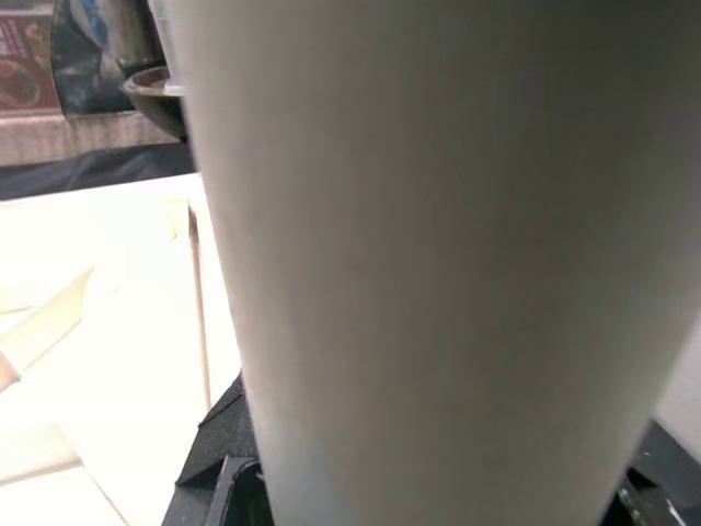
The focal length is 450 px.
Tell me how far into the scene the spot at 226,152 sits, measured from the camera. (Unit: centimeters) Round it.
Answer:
About 4 centimeters from the camera.
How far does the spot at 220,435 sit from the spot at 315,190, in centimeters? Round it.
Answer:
Looks like 5 centimeters.
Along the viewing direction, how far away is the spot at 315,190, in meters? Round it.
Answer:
Somewhere near 0.04 meters.
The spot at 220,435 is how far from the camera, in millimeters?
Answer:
I'd say 69 millimeters.
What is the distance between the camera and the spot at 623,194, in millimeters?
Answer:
About 40 millimeters.
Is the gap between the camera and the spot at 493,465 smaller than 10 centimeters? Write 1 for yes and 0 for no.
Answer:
1
